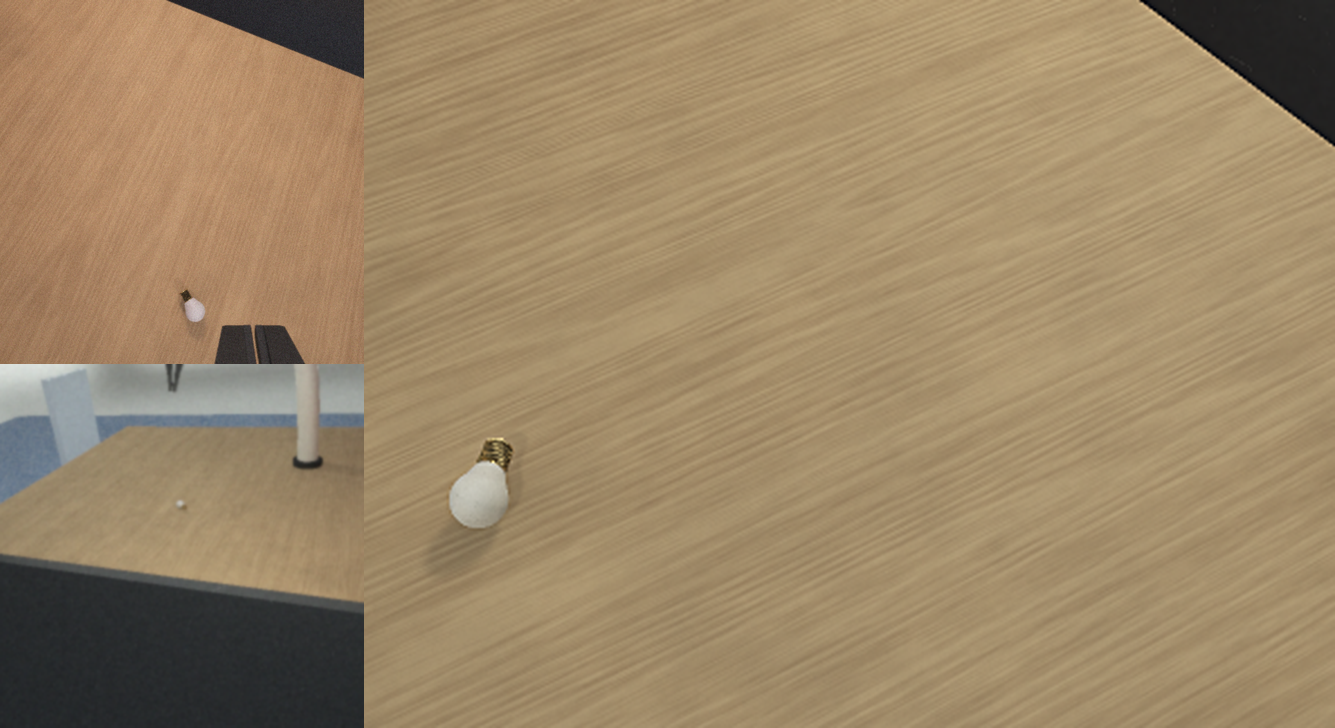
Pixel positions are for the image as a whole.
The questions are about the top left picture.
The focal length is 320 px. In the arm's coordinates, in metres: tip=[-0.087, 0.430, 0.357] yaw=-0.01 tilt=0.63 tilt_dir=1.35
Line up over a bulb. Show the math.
Bulb: pixel (192, 307)
Spot straight below the gripper: (187, 308)
Offset right in the picture ≈ 0.006 m
Offset up in the picture ≈ 0.001 m
Picture right, in the arm's axes = (cos(yaw), sin(yaw)) = (cos(-0.01), sin(-0.01)) = (1.000, -0.010)
Picture up, in the arm's axes = (-sin(yaw), cos(yaw)) = (0.010, 1.000)
Move = offset right × picture right + offset up × picture up = 0.006 × (1.000, -0.010) + 0.001 × (0.010, 1.000) = (0.006, 0.001) m
Goal = tip + move = (-0.087, 0.430) + (0.006, 0.001) = (-0.081, 0.431) m
Distance to move = √(0.006² + 0.001²) = 0.006 m
Lined up already (within 0.02 m)? 0.006 < 0.02, so yes
